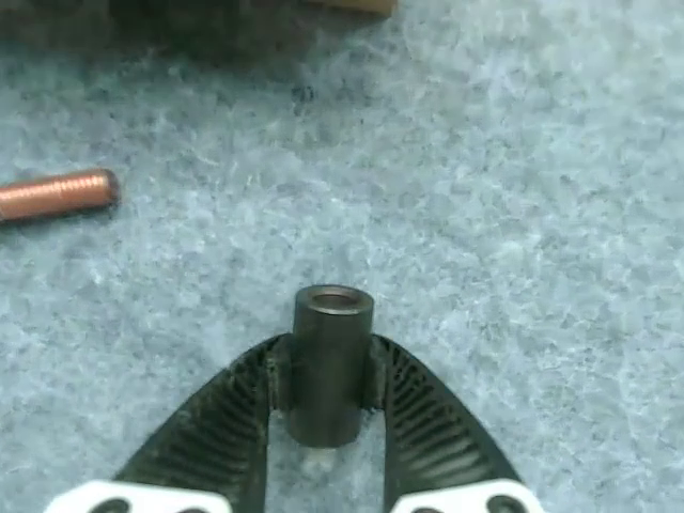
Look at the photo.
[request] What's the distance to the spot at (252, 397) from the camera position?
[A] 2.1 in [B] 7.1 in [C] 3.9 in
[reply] C
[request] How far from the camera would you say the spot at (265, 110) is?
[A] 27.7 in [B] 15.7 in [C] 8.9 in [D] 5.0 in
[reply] D
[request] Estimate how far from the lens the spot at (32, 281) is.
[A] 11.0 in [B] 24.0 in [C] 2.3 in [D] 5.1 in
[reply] D
